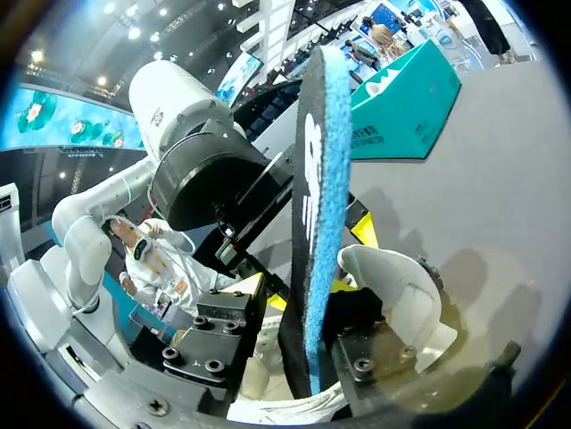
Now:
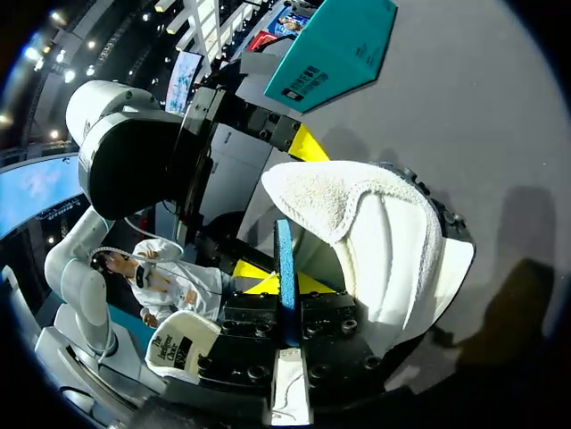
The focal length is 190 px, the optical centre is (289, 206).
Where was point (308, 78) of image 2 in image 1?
[365, 134]
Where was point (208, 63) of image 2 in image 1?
[265, 71]
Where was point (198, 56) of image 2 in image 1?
[258, 62]
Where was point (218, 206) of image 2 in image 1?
hidden
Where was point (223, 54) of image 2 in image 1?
[282, 68]
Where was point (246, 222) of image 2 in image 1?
[261, 242]
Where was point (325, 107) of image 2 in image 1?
[371, 164]
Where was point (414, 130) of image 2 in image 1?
[444, 220]
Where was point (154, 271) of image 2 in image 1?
[155, 250]
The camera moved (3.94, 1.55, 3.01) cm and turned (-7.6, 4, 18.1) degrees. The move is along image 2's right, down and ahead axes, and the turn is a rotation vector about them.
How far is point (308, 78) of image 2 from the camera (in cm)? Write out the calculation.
In image 1: (365, 134)
Lens distortion: too large to triangulate
Depth ≈ 32.7 cm
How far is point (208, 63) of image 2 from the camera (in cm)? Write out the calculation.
In image 1: (265, 71)
Lens distortion: too large to triangulate
Depth ≈ 407.5 cm
